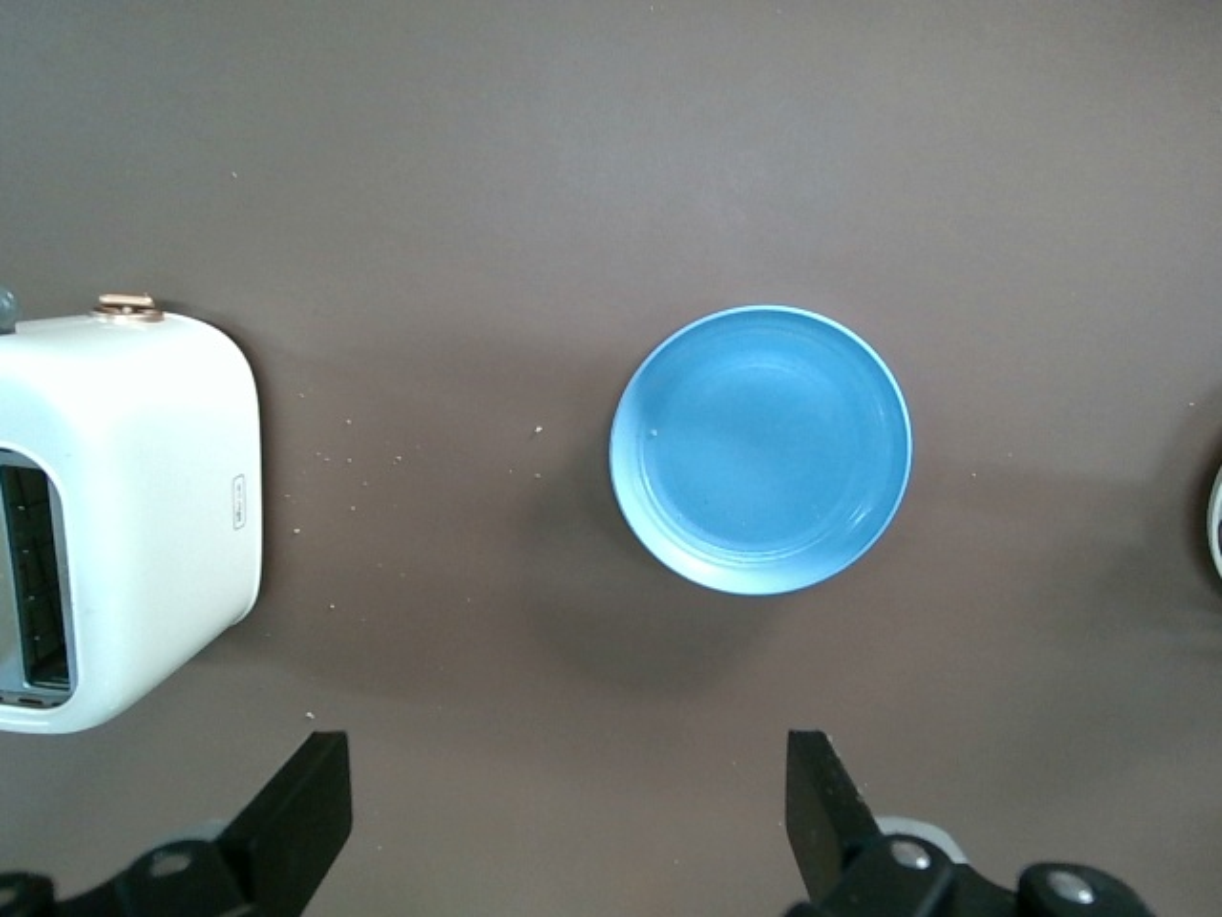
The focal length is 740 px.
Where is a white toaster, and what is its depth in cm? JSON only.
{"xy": [128, 402], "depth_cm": 38.7}
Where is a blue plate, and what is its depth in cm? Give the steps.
Pixel: (760, 430)
Edges: (611, 449), (911, 449)
Apparent size = 911 − 611 = 300 px
Real size ≈ 19.7 cm
Distance = focal length × real size ÷ apparent size = 740 × 19.7 ÷ 300 = 48.6 cm
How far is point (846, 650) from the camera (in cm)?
55.5
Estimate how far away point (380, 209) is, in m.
0.483
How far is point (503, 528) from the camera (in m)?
0.540
